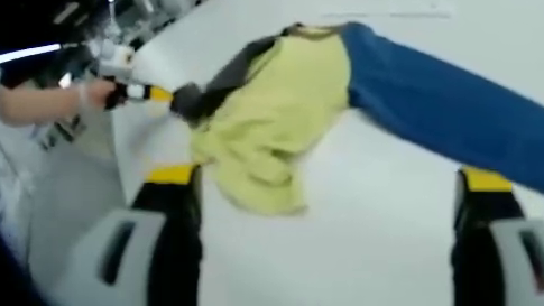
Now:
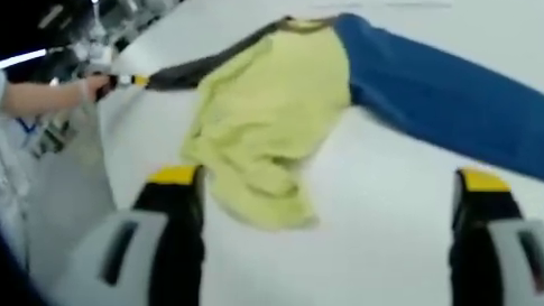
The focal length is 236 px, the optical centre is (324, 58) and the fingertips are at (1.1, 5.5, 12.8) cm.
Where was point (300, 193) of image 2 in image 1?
[294, 183]
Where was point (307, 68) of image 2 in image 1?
[312, 72]
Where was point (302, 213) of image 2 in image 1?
[295, 201]
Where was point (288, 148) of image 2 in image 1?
[287, 142]
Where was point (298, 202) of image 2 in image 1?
[292, 191]
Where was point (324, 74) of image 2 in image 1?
[326, 78]
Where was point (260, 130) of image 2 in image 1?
[264, 126]
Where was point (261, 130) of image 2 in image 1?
[265, 126]
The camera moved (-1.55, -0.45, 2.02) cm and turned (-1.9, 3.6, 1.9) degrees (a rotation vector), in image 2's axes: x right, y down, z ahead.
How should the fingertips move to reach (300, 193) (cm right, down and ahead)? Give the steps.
In image 1: (294, 183)
Lens distortion: large, but it mostly cancels out here
With the camera's turn undone = (294, 183) rotated by (1.9, -3.6, -1.9) degrees = (283, 175)
Disparity in y = 175 - 193 = -18 px
Pixels from centre = 175 - 58 = 117 px
Depth = (focal length · move down - pixels from centre · move ahead) / disparity = (236 · (-0.45) - 117 · 2.02) / (-18) = (-106.2 - 236.34) / (-18) = -342.54 / (-18) = 19.0 cm
Right of the camera ≈ -2.2 cm
Down from the camera ≈ 12.4 cm
From the fingertips = (right, down, depth) - fingertips = (-2.2, 12.4, 19.0) - (1.1, 5.5, 12.8) = (-3.3, 6.9, 6.2) cm
Between the fingers? no
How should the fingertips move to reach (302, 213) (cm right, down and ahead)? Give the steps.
In image 1: (295, 201)
Lens distortion: too large to triangulate
Depth by eye ≈ 17.2 cm
Right of the camera ≈ -1.9 cm
Down from the camera ≈ 13.5 cm
From the fingertips = (right, down, depth) - fingertips = (-1.9, 13.5, 17.2) - (1.1, 5.5, 12.8) = (-3.0, 8.0, 4.4) cm
Between the fingers? no
